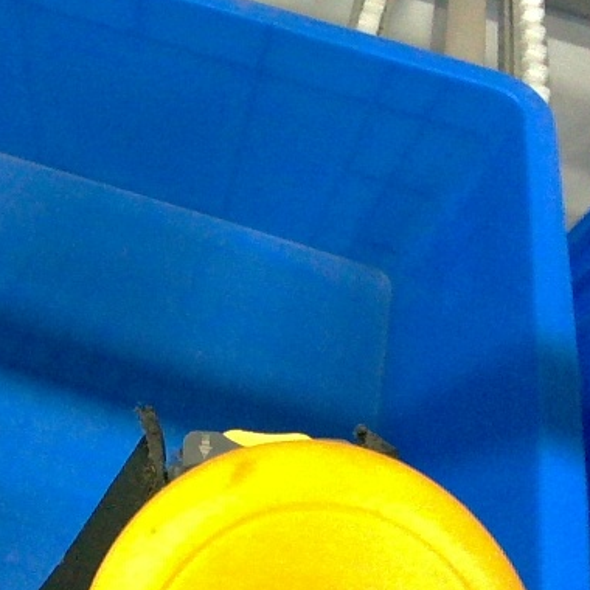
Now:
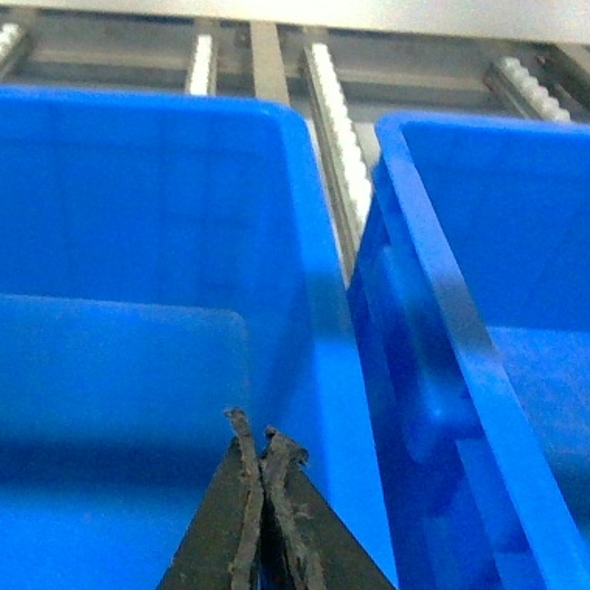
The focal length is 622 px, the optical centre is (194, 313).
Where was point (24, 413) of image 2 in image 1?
[161, 337]
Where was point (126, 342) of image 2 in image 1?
[269, 281]
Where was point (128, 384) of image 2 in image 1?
[265, 328]
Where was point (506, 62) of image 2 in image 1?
out of view
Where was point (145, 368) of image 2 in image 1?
[284, 315]
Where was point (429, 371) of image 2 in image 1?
out of view
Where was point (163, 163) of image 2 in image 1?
[371, 118]
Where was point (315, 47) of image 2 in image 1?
out of view
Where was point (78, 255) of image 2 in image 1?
[242, 181]
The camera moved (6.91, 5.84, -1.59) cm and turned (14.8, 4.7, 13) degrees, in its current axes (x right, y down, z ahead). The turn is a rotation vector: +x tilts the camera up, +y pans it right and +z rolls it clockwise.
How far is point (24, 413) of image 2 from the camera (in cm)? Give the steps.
Same point in image 1: (161, 337)
Lens distortion: small
Corrected for the turn = (161, 337) rotated by (-14.8, -4.7, -13) degrees = (132, 516)
Disparity in x = 132 - 24 = 108 px
Pixels from centre = 132 - 194 = -62 px
Depth = (focal length * move right - pixels from centre * move ahead) / disparity = (622 * 6.91 - (-62) * (-1.59)) / 108 = (4298.02 - 98.58) / 108 = 4199.44 / 108 = 38.9 cm
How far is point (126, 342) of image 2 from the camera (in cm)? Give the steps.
Same point in image 1: (269, 281)
Lens distortion: small
Corrected for the turn = (269, 281) rotated by (-14.8, -4.7, -13) degrees = (228, 431)
Disparity in x = 228 - 126 = 102 px
Pixels from centre = 228 - 194 = 34 px
Depth = (focal length * move right - pixels from centre * move ahead) / disparity = (622 * 6.91 - 34 * (-1.59)) / 102 = (4298.02 - (-54.06)) / 102 = 4352.08 / 102 = 42.7 cm
